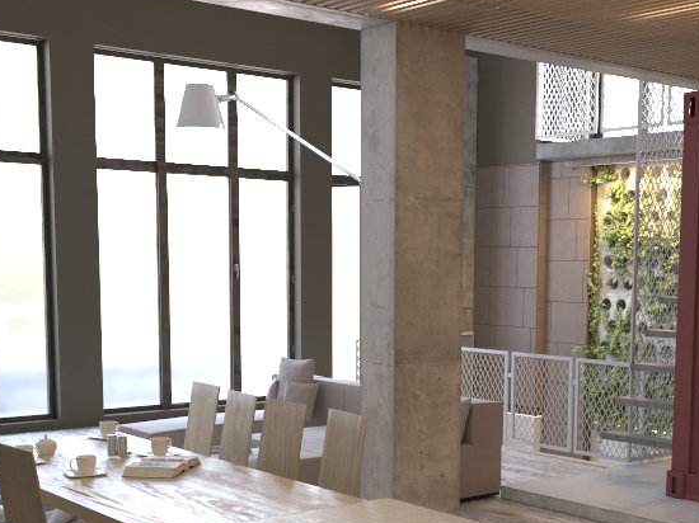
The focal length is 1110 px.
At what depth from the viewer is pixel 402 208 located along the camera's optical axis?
652 centimetres

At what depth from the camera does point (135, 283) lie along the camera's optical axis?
1349 centimetres

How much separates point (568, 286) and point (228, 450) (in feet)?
26.4

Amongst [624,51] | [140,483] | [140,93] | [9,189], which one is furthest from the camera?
[140,93]

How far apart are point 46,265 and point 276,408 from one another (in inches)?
299

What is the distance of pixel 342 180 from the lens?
15.2 metres

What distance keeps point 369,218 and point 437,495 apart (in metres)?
1.72

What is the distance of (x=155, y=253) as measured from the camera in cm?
1365

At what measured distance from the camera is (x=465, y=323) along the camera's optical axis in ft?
47.9

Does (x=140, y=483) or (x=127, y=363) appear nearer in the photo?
(x=140, y=483)

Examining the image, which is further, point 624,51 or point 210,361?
point 210,361

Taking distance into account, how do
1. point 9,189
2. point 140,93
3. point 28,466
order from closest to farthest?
point 28,466 → point 9,189 → point 140,93

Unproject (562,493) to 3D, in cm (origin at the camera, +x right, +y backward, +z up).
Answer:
(168, -856, -182)

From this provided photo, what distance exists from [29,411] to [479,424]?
609 cm

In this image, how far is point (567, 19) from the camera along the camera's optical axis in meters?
6.33

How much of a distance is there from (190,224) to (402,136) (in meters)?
7.74

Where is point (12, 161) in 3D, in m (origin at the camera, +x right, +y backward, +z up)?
(-3.61, -12.61, 1.04)

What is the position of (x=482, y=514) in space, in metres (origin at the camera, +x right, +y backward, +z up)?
(1.00, -8.28, -1.92)

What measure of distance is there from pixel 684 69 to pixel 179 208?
7515 mm

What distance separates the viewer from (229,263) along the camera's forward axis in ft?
46.7

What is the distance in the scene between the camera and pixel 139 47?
43.8 feet

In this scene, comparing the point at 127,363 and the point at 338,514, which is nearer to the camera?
the point at 338,514

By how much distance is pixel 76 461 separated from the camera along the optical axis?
539 cm
